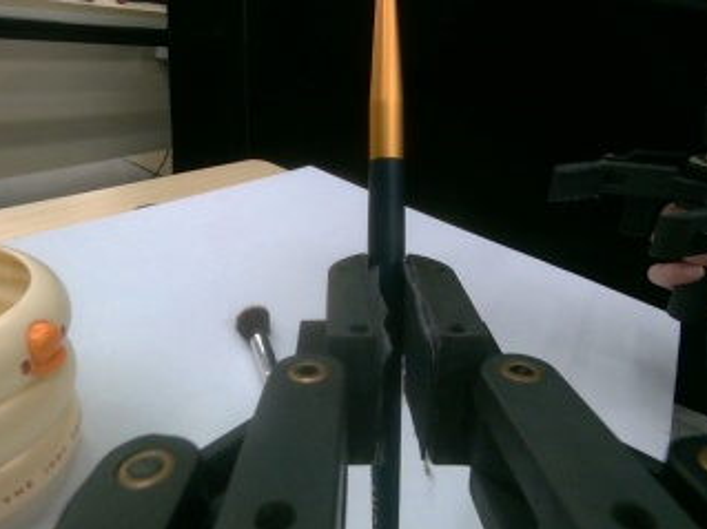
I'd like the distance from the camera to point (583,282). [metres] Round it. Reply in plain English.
I'd say 0.54 meters.
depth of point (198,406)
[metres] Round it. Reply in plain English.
0.28 meters or so.
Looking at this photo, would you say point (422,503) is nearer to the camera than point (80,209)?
Yes
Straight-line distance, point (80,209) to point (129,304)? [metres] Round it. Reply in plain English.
Somewhere around 0.21 meters.
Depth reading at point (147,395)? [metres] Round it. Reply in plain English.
0.28 meters or so.
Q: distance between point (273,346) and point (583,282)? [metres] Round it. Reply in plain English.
About 0.37 meters, straight-line.
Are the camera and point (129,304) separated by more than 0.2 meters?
Yes
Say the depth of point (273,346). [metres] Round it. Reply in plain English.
It's roughly 0.34 meters from the lens.
